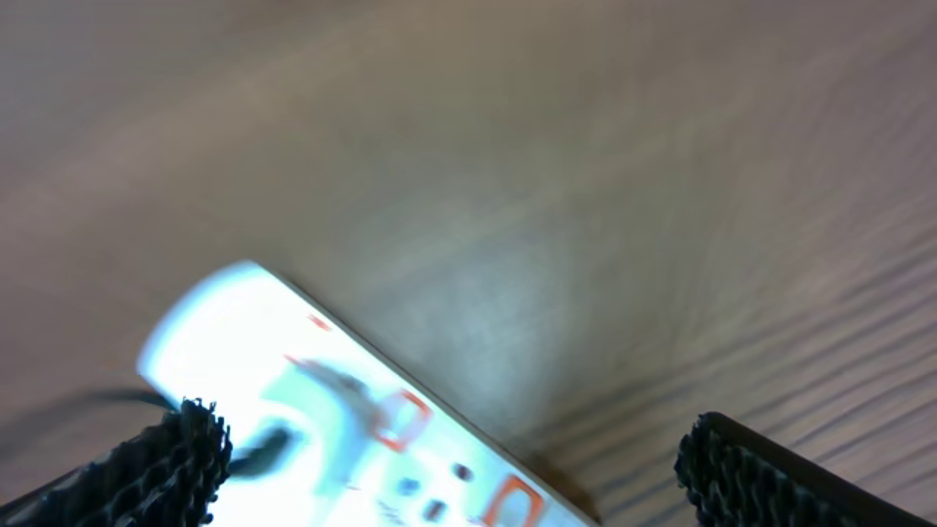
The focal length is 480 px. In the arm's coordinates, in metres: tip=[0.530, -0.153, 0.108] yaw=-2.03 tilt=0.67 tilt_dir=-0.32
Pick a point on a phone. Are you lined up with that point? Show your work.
Phone: pixel (382, 461)
Where the gripper would land if it went straight down: (492, 401)
Gap right in the picture: about -0.042 m
Gap up in the picture: about -0.022 m
Picture right, in the arm's axes = (cos(yaw), sin(yaw)) = (cos(-2.03), sin(-2.03)) = (-0.443, -0.896)
Picture up, in the arm's axes = (-sin(yaw), cos(yaw)) = (0.896, -0.443)
Move = gap right * picture right + gap up * picture up = -0.042 * (-0.443, -0.896) + (-0.022) * (0.896, -0.443) = (-0.001, 0.047) m
Goal = tip + move = (0.530, -0.153) + (-0.001, 0.047) = (0.529, -0.106) m
Length of the move = sqrt((-0.001)^2 + 0.047^2) = 0.047 m
Lined up (within 0.02 m)? 0.047 >= 0.02, so no
